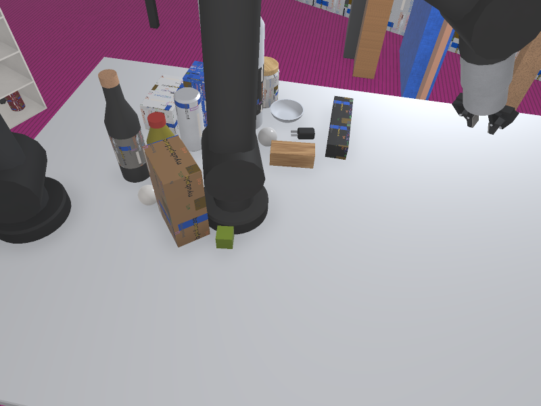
(1) What's the distance to the plug at (304, 133) from the camera position? Answer in millimetres. Digits only.
Solution: 924
(2) At what distance from the camera does the bottle at (123, 129) appear? Answer in millimetres. Digits only.
Solution: 733
(3) The can at (189, 117) and the box at (178, 189): which is further from the camera?
Solution: can
